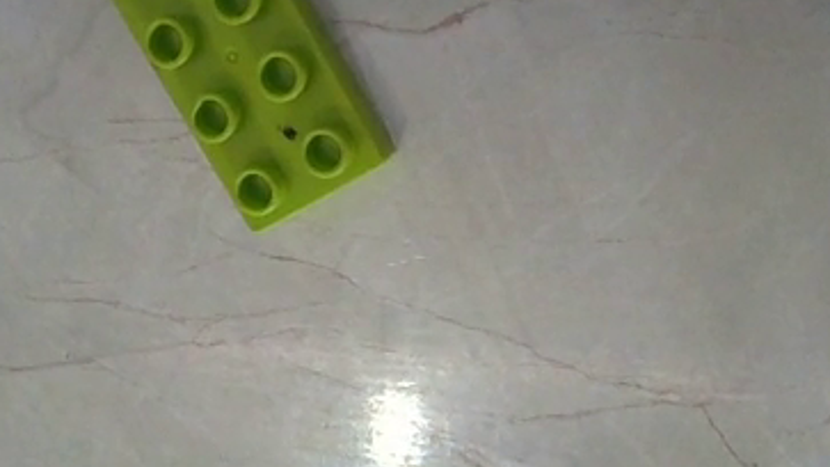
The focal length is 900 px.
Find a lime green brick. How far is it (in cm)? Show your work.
Location: (238, 44)
Endpoints: (166, 88), (310, 2)
Apparent span = sqrt((310 - 166)**2 + (88 - 2)**2) = 168 px
Real span ~ 3.2 cm
Distance = focal length * real span / apparent span = 900 * 3.2 / 168 = 17.1 cm
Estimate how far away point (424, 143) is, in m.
0.174
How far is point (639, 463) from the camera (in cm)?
18.3
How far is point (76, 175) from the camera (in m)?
0.194
